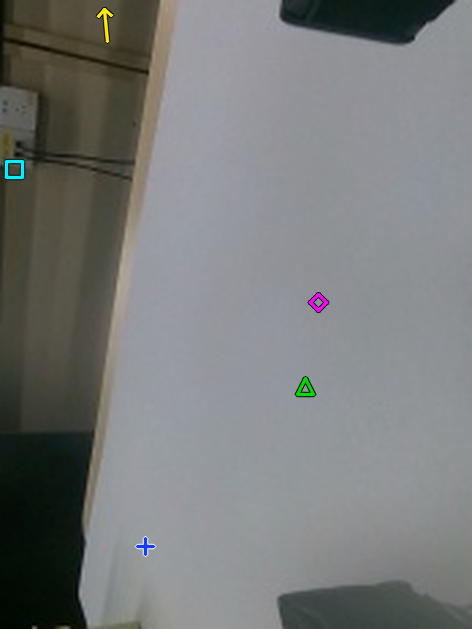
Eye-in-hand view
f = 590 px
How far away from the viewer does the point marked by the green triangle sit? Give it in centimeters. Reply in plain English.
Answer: 26.3 centimetres or so.
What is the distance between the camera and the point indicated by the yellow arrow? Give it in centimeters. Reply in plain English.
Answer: 140.4 centimetres or so.
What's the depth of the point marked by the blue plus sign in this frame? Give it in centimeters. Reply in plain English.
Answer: It's 45.5 centimetres away.
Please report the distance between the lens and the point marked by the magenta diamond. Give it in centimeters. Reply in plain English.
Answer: I'd estimate 25.5 centimetres.
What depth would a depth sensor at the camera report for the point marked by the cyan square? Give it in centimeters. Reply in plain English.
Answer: It's 144.5 centimetres away.
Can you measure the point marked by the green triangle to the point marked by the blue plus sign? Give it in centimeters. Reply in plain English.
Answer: 26.6 centimetres
